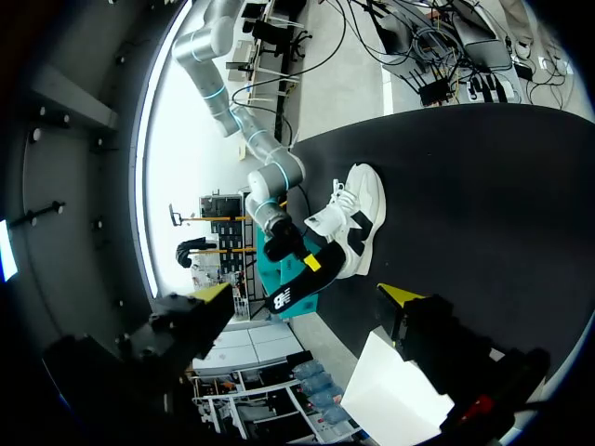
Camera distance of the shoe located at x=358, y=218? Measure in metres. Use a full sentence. The z-distance from the camera to the shoe located at x=358, y=218 is 0.430 metres.
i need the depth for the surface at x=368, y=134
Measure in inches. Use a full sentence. The distance from the camera to the surface at x=368, y=134 is 18.0 inches.
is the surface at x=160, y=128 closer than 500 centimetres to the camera yes
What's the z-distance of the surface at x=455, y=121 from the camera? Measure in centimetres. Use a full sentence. Seen from the camera, the surface at x=455, y=121 lies at a depth of 24.1 centimetres.
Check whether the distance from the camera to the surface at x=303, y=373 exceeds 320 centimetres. no
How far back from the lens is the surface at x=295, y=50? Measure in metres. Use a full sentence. The depth of the surface at x=295, y=50 is 2.547 metres.
